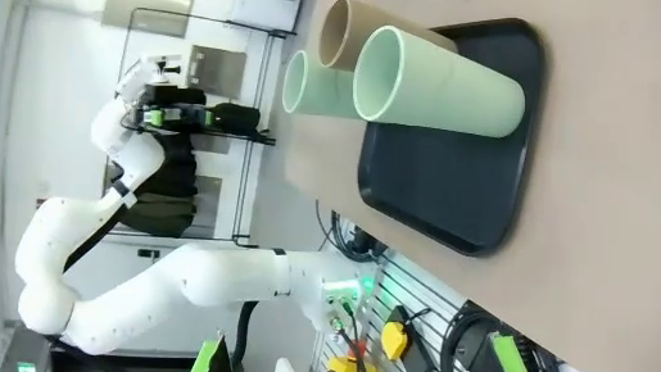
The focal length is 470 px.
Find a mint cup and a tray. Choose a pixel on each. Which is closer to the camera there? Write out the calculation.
Mint cup: at (410, 81), depth ≈ 37.0 cm
Tray: at (461, 194), depth ≈ 52.7 cm
Compare the depths: 37.0 < 52.7
Closer: mint cup
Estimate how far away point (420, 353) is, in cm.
79.4
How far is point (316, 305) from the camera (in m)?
0.978
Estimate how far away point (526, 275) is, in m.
0.431
